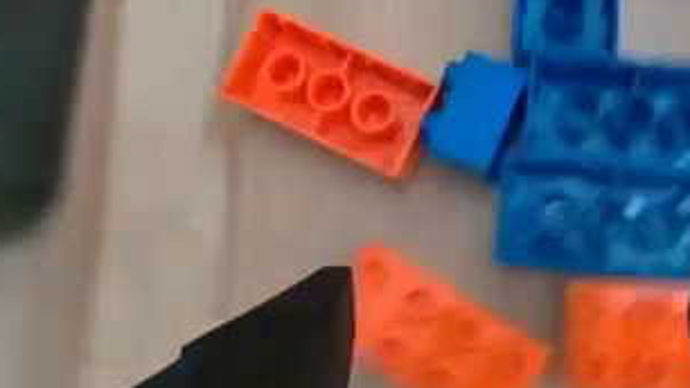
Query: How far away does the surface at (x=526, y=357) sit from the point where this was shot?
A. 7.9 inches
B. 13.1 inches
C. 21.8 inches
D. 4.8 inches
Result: A.
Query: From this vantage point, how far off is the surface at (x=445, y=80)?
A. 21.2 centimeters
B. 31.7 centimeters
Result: A.
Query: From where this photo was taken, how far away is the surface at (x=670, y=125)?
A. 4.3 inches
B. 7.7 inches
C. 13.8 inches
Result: B.
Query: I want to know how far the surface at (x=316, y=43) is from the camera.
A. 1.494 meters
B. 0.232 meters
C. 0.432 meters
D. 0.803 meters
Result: B.
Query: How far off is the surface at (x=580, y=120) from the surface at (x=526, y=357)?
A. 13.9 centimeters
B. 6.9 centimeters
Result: B.
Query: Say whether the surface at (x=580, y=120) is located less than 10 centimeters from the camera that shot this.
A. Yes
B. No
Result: B.
